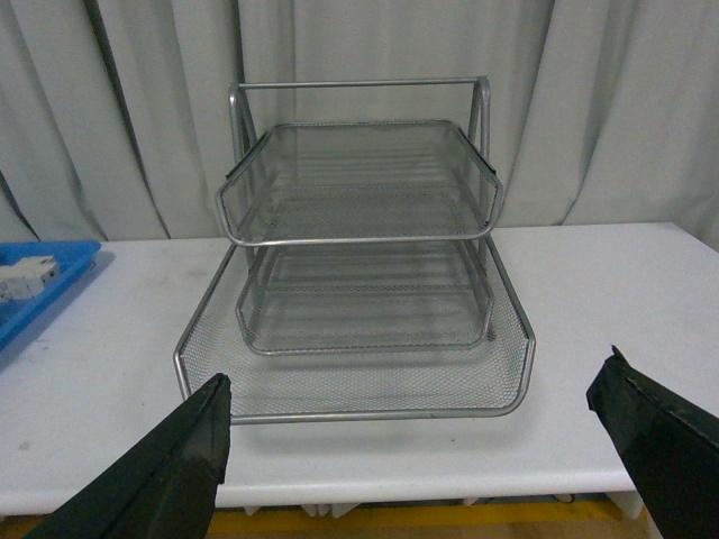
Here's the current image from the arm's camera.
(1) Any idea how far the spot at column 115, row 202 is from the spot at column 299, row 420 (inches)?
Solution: 22.7 inches
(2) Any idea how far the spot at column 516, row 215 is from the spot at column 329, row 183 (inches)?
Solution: 12.4 inches
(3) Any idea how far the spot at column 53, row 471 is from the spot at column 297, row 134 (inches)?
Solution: 20.1 inches
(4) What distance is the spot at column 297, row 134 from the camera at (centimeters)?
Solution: Roughly 67.5 centimeters from the viewpoint.
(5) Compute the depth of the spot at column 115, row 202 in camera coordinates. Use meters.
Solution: The spot at column 115, row 202 sits about 0.715 meters away.
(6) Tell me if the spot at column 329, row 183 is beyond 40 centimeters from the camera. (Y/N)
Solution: Y
